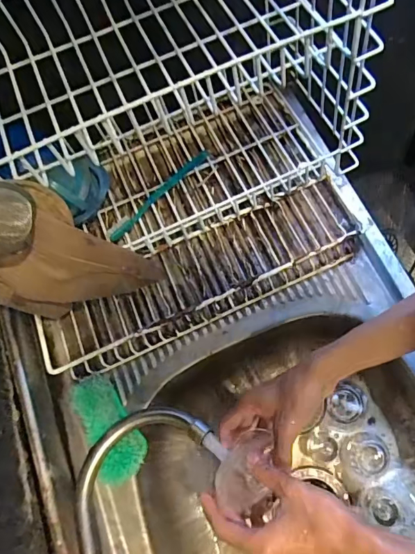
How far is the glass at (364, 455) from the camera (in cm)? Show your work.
Endpoints: (340, 455), (389, 455)
Actual span ~ 6.9 cm
Span in the image = 389 - 340 = 49 px
Focal length ~ 430 px
Distance = focal length * actual span / span in the image = 430 * 6.9 / 49 = 60.6 cm
